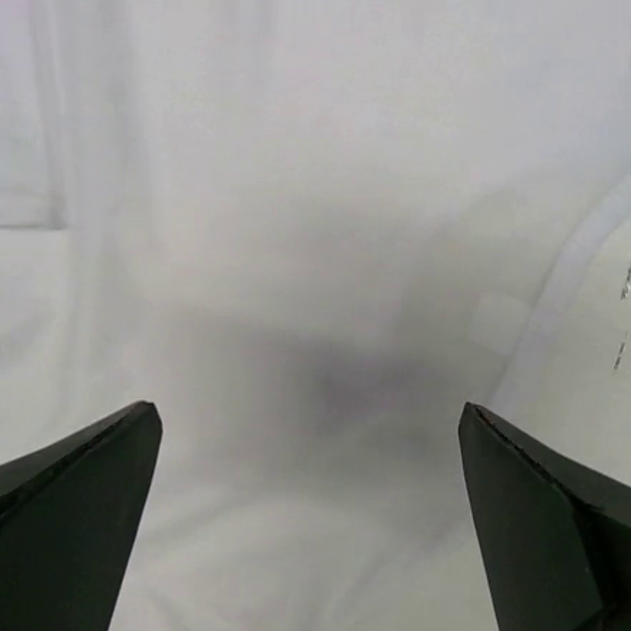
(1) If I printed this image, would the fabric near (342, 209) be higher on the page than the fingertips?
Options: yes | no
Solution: yes
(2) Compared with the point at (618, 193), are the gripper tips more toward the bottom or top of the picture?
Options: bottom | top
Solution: bottom
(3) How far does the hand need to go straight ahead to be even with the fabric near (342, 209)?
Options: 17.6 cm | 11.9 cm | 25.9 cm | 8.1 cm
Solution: 11.9 cm
